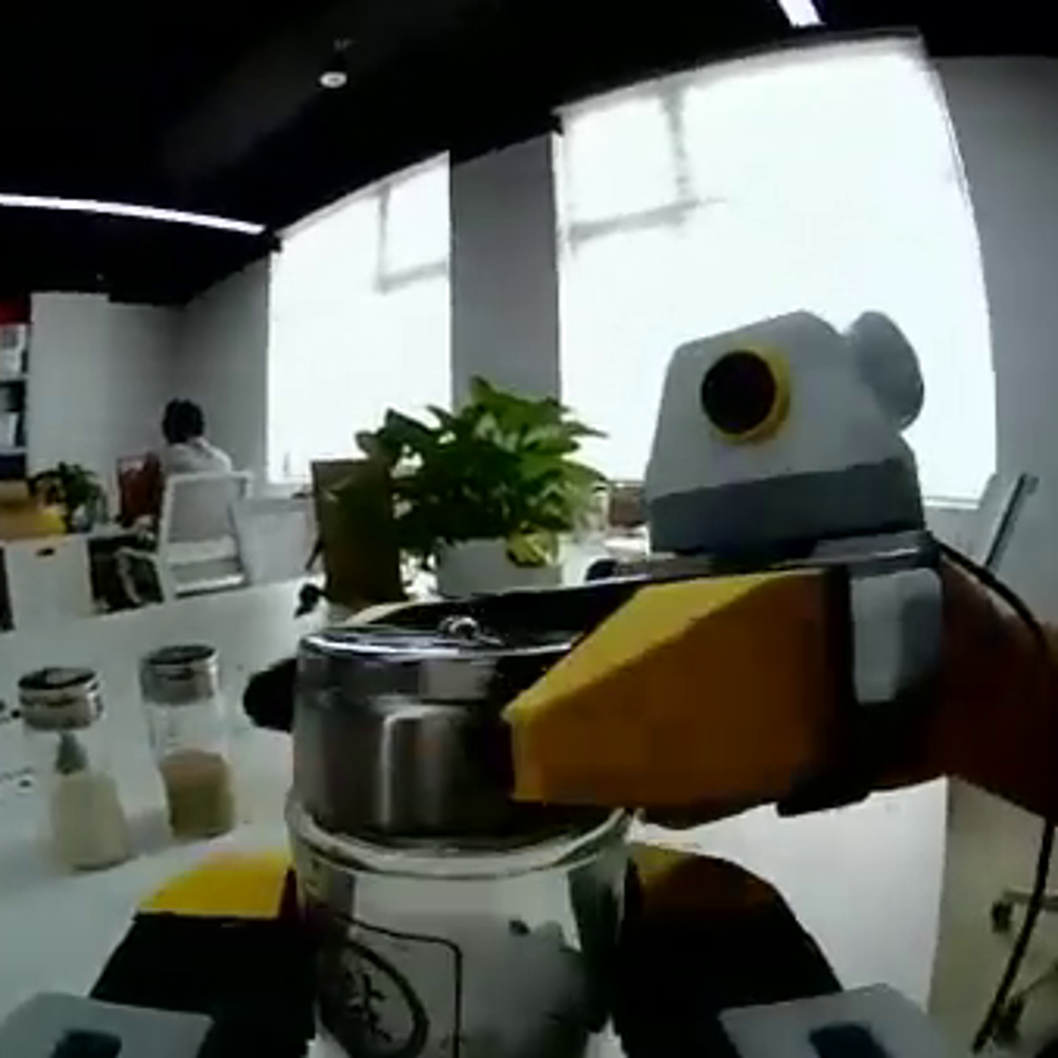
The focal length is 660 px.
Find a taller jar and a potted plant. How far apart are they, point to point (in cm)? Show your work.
Taller jar: at (463, 906), depth ≈ 7.0 cm
Potted plant: at (491, 479), depth ≈ 93.2 cm
Difference across the image ≈ 16.6 cm
Depth difference = 93.2 − 7.0 = 86.2 cm
Straight-line distance = √(difference across the image² + depth difference²) = √(16.6² + 86.2²) = 87.8 cm
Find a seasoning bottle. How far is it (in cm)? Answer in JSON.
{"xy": [60, 697], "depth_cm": 32.6}
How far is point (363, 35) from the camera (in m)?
2.11
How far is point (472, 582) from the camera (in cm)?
98.5
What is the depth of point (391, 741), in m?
0.07
